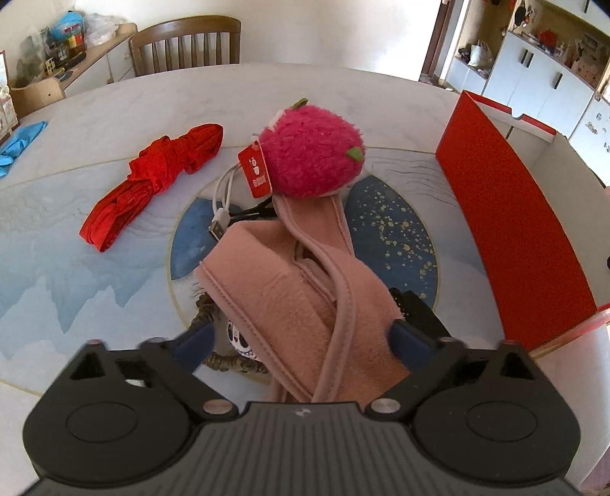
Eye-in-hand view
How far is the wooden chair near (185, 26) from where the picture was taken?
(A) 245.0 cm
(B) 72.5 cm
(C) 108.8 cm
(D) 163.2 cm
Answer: B
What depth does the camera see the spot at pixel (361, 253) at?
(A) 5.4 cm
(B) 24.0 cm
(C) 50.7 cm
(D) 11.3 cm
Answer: B
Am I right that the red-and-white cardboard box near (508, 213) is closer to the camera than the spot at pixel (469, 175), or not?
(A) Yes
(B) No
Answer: A
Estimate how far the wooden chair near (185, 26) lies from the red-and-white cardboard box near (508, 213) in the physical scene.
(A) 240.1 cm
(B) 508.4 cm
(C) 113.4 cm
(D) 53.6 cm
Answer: C
